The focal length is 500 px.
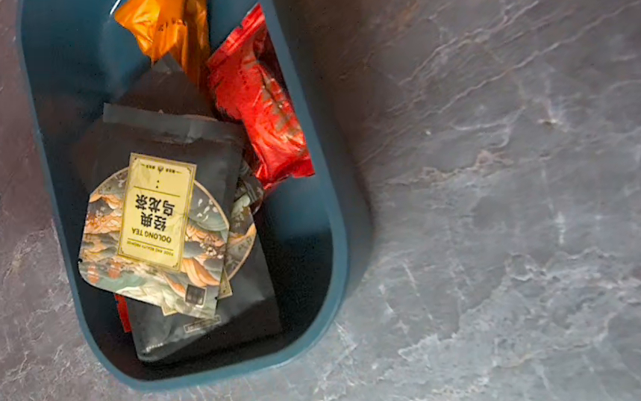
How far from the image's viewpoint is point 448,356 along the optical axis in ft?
0.809

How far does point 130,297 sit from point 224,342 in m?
0.053

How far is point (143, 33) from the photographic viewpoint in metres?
0.287

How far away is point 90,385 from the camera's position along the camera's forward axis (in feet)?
1.140

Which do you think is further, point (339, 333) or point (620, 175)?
point (339, 333)

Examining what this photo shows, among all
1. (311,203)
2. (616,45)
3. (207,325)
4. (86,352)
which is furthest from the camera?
(86,352)

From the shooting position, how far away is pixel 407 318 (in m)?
0.253

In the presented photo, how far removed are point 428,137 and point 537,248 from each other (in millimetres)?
62

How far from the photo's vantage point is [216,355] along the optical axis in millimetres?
241

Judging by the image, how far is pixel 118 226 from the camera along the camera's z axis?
0.805 ft

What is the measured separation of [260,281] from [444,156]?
9.9cm

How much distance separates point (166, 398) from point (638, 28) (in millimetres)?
298

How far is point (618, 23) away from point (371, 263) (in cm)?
13.1

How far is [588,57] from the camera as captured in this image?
8.79 inches

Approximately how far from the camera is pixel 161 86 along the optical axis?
25.6 centimetres

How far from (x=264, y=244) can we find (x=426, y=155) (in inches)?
3.70

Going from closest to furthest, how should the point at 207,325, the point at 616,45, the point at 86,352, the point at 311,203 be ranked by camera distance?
1. the point at 616,45
2. the point at 207,325
3. the point at 311,203
4. the point at 86,352

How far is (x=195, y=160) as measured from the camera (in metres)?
0.237

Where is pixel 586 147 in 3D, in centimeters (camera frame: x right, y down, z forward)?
(9.9, -1.9, 22.4)

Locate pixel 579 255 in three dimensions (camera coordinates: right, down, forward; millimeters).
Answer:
(97, 20, 226)

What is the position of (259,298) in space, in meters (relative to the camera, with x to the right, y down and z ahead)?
(-0.031, 0.043, 0.239)

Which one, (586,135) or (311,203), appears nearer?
(586,135)

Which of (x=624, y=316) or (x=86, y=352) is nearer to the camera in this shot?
(x=624, y=316)
